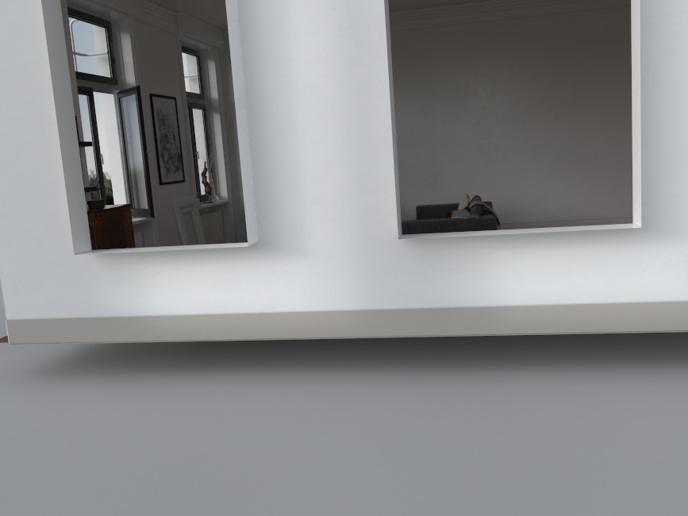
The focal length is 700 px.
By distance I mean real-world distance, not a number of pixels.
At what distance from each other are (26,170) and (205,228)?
5824mm

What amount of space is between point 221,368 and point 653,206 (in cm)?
416

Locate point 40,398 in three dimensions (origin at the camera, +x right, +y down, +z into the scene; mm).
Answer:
(-2777, 1280, 6374)

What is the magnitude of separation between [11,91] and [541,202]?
8.87 m

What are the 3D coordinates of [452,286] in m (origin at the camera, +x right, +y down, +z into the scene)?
(0.92, 0.25, 6.00)

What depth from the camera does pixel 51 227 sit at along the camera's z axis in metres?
6.59

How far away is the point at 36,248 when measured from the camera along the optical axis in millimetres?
6655

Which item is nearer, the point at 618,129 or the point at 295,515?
the point at 295,515

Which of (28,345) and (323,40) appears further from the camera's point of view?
(28,345)

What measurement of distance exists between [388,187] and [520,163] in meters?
7.04

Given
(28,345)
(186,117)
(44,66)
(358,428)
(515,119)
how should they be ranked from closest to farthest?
(358,428), (44,66), (28,345), (186,117), (515,119)

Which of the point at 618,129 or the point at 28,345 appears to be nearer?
the point at 28,345

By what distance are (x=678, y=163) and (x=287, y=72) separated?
127 inches

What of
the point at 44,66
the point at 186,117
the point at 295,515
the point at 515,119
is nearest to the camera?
the point at 295,515

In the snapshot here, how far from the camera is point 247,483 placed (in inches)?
173

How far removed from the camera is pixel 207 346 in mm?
7777

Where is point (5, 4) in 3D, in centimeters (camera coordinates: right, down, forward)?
(-306, -229, 633)

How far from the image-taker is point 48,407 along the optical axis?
20.0ft

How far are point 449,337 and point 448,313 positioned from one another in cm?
147

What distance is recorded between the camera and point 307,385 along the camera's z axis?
621cm

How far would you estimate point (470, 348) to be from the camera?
6.99 meters

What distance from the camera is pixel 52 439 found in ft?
17.6

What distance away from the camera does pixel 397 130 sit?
12.7m
